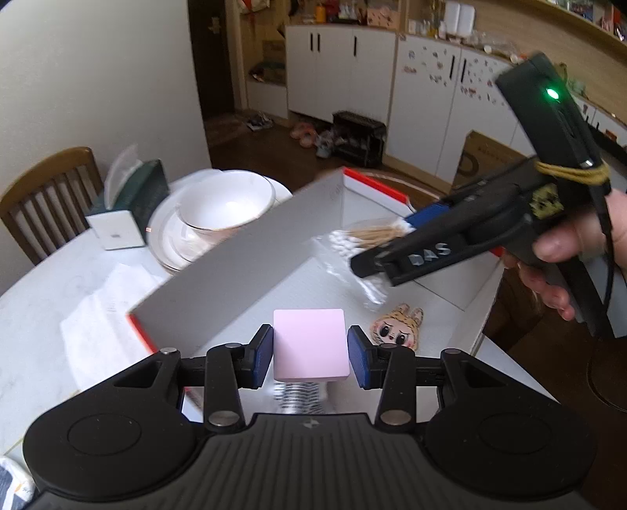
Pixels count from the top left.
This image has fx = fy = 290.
- less depth (the spot at pixel (305,53) vs the spot at pixel (431,240)): spot at pixel (431,240)
- the box near (234,258) depth estimate (mm): 270
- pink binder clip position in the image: Not in this picture.
- camera range to the pink block (mm): 147
